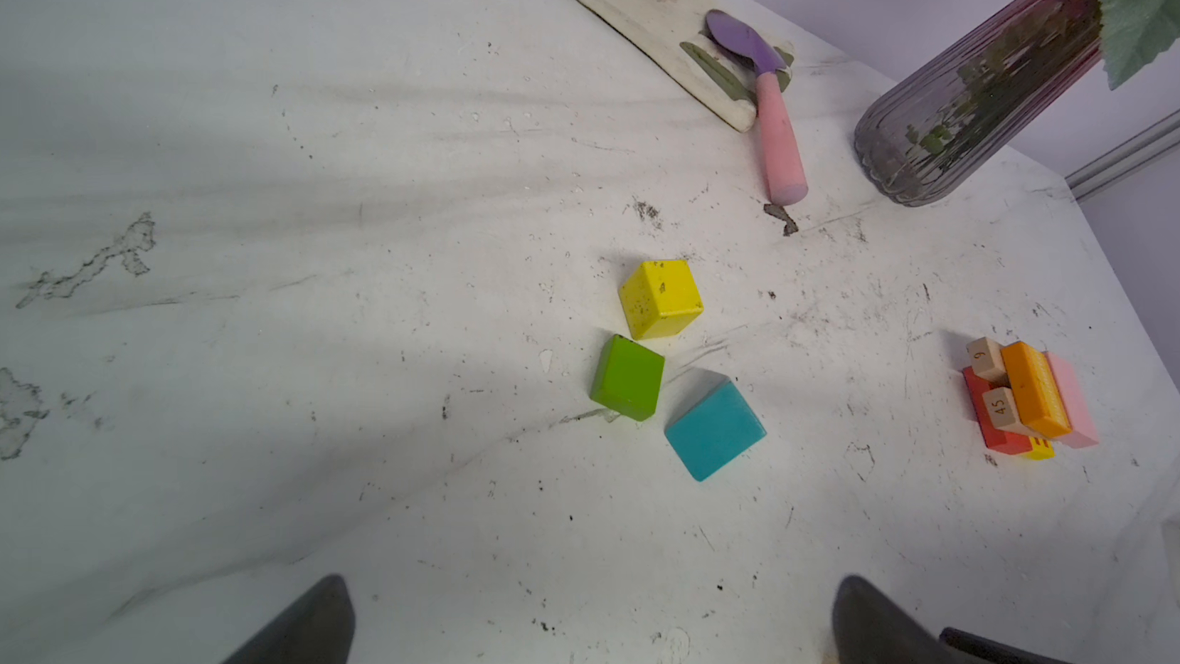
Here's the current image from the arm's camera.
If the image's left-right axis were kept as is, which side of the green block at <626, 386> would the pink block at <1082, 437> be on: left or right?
right
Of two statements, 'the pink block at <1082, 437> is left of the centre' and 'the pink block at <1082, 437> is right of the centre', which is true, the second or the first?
the second
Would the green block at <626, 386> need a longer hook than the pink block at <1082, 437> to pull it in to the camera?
no
